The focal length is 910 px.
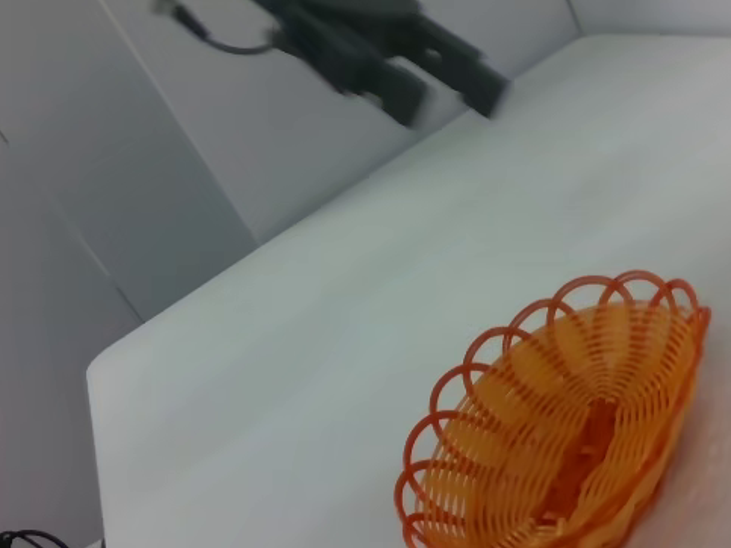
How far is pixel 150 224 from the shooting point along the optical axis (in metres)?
1.22

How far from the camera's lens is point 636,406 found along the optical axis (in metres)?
0.42

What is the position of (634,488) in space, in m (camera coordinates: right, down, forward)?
(0.103, 0.082, 0.347)

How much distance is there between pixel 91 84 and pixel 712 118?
77.2 cm

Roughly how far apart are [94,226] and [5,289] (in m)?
0.14

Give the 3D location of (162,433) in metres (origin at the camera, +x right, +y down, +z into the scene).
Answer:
(-0.152, 0.120, 0.687)

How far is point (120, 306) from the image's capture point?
124.2cm

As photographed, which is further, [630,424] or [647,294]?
[647,294]

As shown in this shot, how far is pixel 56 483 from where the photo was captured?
1285 millimetres

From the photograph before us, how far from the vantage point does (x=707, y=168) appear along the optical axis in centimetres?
59.7

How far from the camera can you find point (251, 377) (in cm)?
69.0

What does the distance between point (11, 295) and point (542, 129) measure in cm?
74.0

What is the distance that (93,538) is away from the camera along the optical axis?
132.3 centimetres

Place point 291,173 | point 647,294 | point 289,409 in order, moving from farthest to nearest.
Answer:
point 291,173 > point 289,409 > point 647,294

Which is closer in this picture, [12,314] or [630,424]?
[630,424]

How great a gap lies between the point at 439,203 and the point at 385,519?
1.245 feet

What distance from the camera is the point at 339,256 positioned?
803 mm

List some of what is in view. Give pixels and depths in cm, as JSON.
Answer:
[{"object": "basket", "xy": [566, 429], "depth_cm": 44.0}]
